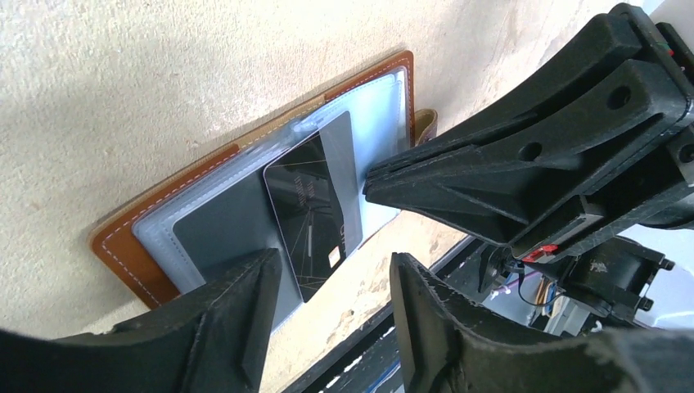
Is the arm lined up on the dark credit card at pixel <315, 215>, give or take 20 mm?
Yes
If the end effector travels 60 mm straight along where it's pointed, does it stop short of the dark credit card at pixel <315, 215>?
No
